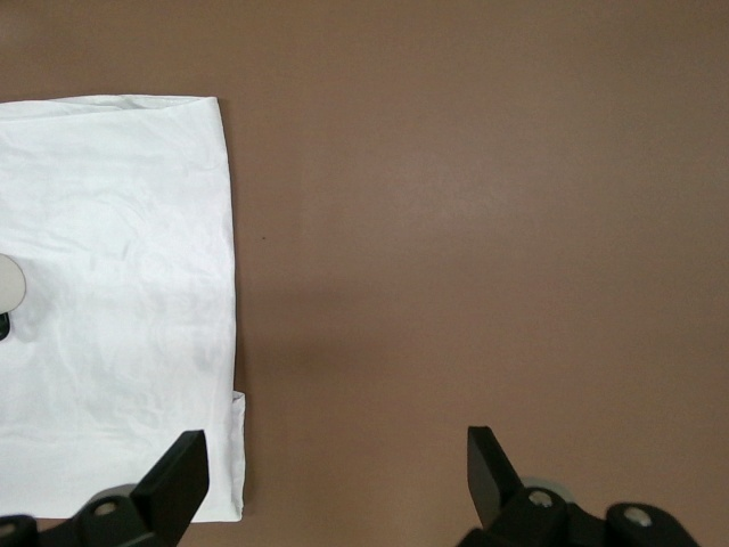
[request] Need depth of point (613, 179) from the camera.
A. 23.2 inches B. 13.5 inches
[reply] A. 23.2 inches
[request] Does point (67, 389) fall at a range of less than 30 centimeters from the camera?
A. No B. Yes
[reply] A. No
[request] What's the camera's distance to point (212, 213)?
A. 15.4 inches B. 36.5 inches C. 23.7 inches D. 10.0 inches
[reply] C. 23.7 inches
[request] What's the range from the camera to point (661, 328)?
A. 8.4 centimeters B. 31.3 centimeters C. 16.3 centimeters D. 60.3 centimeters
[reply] D. 60.3 centimeters
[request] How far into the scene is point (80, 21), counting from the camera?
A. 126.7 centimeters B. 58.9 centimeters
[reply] B. 58.9 centimeters
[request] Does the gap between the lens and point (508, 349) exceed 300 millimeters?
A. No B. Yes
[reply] B. Yes
